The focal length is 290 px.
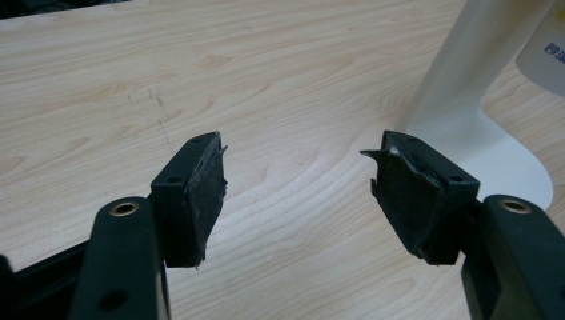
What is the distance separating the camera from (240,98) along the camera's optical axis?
0.299 meters

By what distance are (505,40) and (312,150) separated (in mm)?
170

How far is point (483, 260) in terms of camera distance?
6.8cm

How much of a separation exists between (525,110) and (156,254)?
0.401 metres

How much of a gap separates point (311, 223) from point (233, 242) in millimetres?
59

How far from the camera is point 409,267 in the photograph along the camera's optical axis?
0.673ft

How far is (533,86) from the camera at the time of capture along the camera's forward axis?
1.132ft

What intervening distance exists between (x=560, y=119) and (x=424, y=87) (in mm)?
205

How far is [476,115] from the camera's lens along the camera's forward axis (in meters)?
0.285

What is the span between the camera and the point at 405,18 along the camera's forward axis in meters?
0.430

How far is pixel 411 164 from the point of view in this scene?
90 millimetres

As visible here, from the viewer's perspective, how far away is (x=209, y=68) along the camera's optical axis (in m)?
0.325

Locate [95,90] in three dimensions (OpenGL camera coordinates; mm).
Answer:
(-189, 71, -291)

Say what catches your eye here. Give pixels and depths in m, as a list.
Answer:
- white stand [465,120]: 0.279 m
- cup [549,51]: 0.171 m

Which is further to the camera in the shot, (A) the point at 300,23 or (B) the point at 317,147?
(A) the point at 300,23

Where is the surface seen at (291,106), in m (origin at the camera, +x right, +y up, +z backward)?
(0.010, 0.055, -0.297)

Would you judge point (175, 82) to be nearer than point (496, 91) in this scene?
Yes

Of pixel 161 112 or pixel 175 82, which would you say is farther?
pixel 175 82
